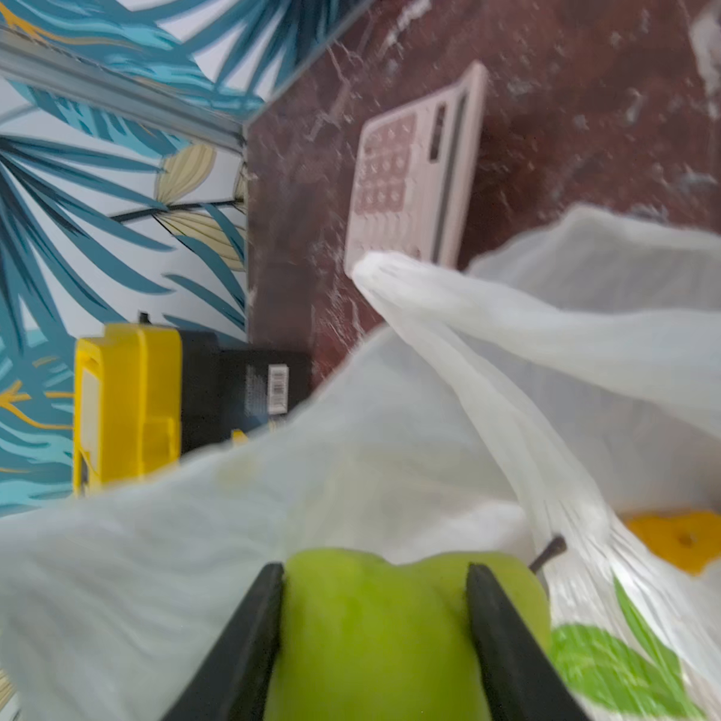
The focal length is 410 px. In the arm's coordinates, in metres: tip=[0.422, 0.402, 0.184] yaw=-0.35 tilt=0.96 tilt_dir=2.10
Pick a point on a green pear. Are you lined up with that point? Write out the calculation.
Green pear: pixel (356, 662)
Going straight down, the gripper lands at: (375, 586)
Offset right in the picture ≈ 0.016 m (as if seen from straight overhead; perspective puts the point's pixel left of the landing spot)
Offset up in the picture ≈ -0.001 m
Picture right, in the arm's axes = (cos(yaw), sin(yaw)) = (cos(-0.35), sin(-0.35)) = (0.939, -0.343)
Picture up, in the arm's axes = (-sin(yaw), cos(yaw)) = (0.343, 0.939)
Move = offset right * picture right + offset up * picture up = 0.016 * (0.939, -0.343) + (-0.001) * (0.343, 0.939) = (0.015, -0.006) m
New position = tip + move = (0.422, 0.402) + (0.015, -0.006) = (0.437, 0.396) m
Distance to move = sqrt(0.015^2 + (-0.006)^2) = 0.016 m
Lined up (within 0.02 m)? 0.016 < 0.02, so yes
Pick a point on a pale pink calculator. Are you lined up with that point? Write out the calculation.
Pale pink calculator: pixel (420, 141)
Going straight down, the gripper lands at: (375, 586)
Offset right in the picture ≈ -0.102 m (as if seen from straight overhead; perspective puts the point's pixel right of the landing spot)
Offset up in the picture ≈ 0.201 m
Picture right, in the arm's axes = (cos(yaw), sin(yaw)) = (cos(-0.35), sin(-0.35)) = (0.939, -0.343)
Picture up, in the arm's axes = (-sin(yaw), cos(yaw)) = (0.343, 0.939)
Move = offset right * picture right + offset up * picture up = -0.102 * (0.939, -0.343) + 0.201 * (0.343, 0.939) = (-0.027, 0.224) m
New position = tip + move = (0.422, 0.402) + (-0.027, 0.224) = (0.395, 0.626) m
Distance to move = sqrt((-0.027)^2 + 0.224^2) = 0.226 m
Lined up (within 0.02 m)? 0.226 >= 0.02, so no
